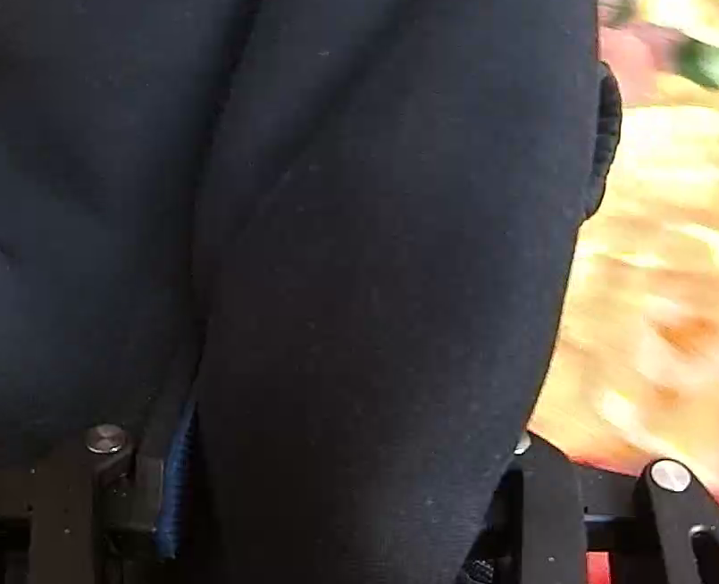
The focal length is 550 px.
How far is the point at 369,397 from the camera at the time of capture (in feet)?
0.246

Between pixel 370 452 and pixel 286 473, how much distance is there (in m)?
0.013

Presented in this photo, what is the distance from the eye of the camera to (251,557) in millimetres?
76

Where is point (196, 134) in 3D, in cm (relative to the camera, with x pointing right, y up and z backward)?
(-4.1, 3.9, -12.9)

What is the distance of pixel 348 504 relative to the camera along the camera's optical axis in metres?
0.072

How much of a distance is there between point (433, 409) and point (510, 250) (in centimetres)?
2.4

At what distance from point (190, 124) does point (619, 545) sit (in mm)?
131

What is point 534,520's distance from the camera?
7.1cm

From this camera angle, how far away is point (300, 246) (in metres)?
0.084

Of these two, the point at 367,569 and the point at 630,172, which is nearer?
the point at 367,569

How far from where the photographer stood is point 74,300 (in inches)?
5.60

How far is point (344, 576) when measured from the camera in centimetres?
6.9

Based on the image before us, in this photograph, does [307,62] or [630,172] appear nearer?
[307,62]

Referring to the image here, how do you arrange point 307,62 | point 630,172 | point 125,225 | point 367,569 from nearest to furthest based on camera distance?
1. point 367,569
2. point 307,62
3. point 125,225
4. point 630,172

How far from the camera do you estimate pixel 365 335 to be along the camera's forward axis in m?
0.077

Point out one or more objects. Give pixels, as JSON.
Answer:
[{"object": "pants", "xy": [234, 49]}]

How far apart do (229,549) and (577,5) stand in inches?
4.23

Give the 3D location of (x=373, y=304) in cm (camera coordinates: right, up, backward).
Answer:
(0.2, -0.2, -7.8)
